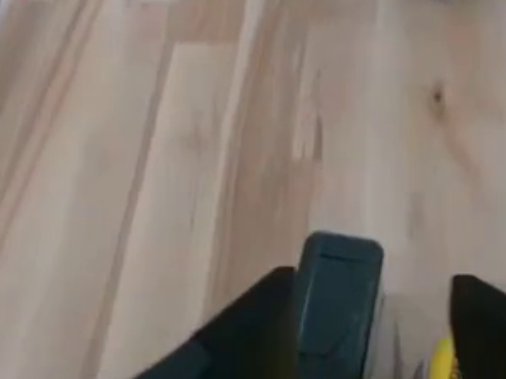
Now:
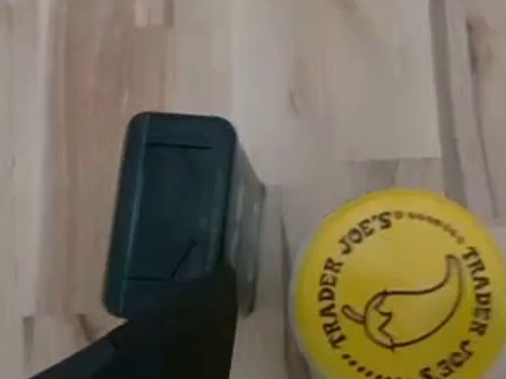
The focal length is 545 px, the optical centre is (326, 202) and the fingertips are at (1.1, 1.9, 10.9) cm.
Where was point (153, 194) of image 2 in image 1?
[320, 292]
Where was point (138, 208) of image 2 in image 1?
[308, 302]
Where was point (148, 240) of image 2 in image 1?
[314, 326]
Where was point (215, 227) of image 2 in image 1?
[364, 322]
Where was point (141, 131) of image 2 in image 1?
[316, 245]
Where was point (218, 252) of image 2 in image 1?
[365, 341]
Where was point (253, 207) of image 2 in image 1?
[379, 310]
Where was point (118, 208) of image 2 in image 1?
[294, 300]
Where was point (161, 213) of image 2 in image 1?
[326, 307]
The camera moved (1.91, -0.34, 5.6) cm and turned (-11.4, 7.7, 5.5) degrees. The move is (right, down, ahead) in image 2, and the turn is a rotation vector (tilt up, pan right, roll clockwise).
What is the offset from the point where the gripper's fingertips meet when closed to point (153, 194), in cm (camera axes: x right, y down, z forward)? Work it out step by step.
Same point in image 1: (320, 292)
Lens distortion: small
Corrected for the turn = (320, 292) rotated by (11.4, -7.7, -5.5) degrees = (250, 187)
Parallax in x = 250 - 153 = 97 px
Pixels from centre = 250 - 326 = -76 px
Depth = (focal length × move right - pixels from centre × move ahead) / parallax = (545 × 1.91 - (-76) × 5.6) / 97 = (1040.95 - (-425.6)) / 97 = 1466.55 / 97 = 15.1 cm
Right of the camera = (x - centre x) × depth / focal length = (153 - 326) × 15.1 / 545 = -4.8 cm
Down from the camera = (y - centre y) × depth / focal length = (194 - 202) × 15.1 / 545 = -0.2 cm
Offset = (right, down, depth) - fingertips = (-4.8, -0.2, 15.1) - (1.1, 1.9, 10.9) = (-5.9, -2.1, 4.2) cm
Between the fingers? no
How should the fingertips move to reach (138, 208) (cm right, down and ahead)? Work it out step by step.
Same point in image 1: (308, 302)
Lens distortion: small
Corrected for the turn = (308, 302) rotated by (11.4, -7.7, -5.5) degrees = (239, 198)
Parallax in x = 239 - 138 = 101 px
Pixels from centre = 239 - 326 = -87 px
Depth = (focal length × move right - pixels from centre × move ahead) / parallax = (545 × 1.91 - (-87) × 5.6) / 101 = (1040.95 - (-487.2)) / 101 = 1528.15 / 101 = 15.1 cm
Right of the camera = (x - centre x) × depth / focal length = (138 - 326) × 15.1 / 545 = -5.2 cm
Down from the camera = (y - centre y) × depth / focal length = (208 - 202) × 15.1 / 545 = 0.2 cm
Offset = (right, down, depth) - fingertips = (-5.2, 0.2, 15.1) - (1.1, 1.9, 10.9) = (-6.3, -1.7, 4.2) cm
Between the fingers? no
